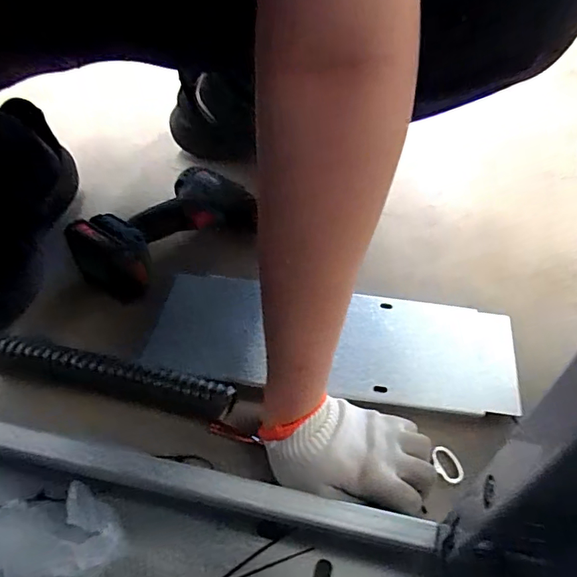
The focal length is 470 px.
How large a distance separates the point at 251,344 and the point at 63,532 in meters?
0.232

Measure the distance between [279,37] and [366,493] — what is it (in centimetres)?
32.1

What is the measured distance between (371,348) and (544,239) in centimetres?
33.8

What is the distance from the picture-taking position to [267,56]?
0.985 ft

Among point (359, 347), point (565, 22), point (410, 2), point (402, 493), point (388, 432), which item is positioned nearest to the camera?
point (410, 2)

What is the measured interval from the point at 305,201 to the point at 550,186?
0.558 m

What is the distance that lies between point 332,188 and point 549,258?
441 millimetres

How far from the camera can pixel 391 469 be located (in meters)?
0.373

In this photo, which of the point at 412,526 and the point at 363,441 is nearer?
the point at 412,526

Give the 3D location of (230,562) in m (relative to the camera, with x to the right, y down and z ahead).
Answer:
(-0.048, 0.222, 0.364)

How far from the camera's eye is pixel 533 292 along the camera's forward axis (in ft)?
1.894

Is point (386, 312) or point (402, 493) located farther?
point (386, 312)

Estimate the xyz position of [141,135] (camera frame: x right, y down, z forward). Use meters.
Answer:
(-0.219, -0.227, 0.776)

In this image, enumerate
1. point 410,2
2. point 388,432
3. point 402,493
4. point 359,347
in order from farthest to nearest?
point 359,347 → point 388,432 → point 402,493 → point 410,2

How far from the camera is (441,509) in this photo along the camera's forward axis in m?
0.386

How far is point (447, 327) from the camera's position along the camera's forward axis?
0.512 metres

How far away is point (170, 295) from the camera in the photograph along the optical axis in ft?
1.822

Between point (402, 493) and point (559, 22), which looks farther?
point (402, 493)

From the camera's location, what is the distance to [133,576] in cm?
35.9

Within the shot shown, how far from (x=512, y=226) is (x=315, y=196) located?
18.00 inches

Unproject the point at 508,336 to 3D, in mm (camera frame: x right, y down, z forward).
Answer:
(240, 53, 494)

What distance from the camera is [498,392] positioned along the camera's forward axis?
451 millimetres

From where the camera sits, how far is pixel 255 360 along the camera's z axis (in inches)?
19.01
